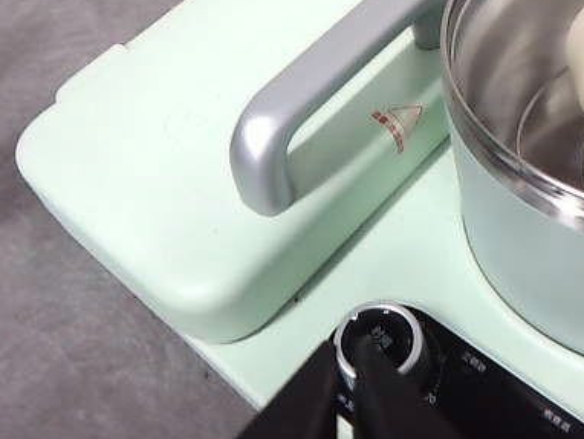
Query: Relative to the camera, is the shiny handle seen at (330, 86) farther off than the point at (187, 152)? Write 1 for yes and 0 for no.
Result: 0
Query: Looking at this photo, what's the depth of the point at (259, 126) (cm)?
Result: Around 25.7 cm.
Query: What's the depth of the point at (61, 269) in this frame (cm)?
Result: The camera is 40.7 cm from the point at (61, 269).
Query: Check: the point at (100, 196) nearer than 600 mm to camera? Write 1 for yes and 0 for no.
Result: 1
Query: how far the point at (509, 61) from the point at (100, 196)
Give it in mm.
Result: It comes to 183 mm.
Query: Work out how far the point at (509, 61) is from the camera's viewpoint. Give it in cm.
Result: Its depth is about 25.7 cm.
